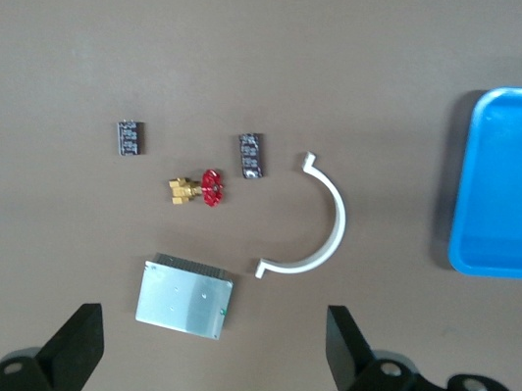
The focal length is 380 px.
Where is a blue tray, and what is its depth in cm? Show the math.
Location: (500, 232)
Endpoints: (499, 88), (499, 275)
Size in pixels = 275 - 88 = 187 px
True size ≈ 26.2 cm
Distance = focal length * true size / size in pixels = 380 * 26.2 / 187 = 53.2 cm
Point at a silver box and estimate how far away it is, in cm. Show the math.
Location: (183, 293)
Endpoints: (141, 285), (227, 306)
Size in pixels = sqrt((227 - 141)^2 + (306 - 285)^2) = 89 px
True size ≈ 12.9 cm
Distance = focal length * true size / size in pixels = 380 * 12.9 / 89 = 55.1 cm
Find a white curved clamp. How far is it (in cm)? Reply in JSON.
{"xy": [319, 257], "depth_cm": 55.2}
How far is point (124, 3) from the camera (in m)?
0.513
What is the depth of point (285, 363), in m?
0.610
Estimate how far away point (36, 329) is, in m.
0.614
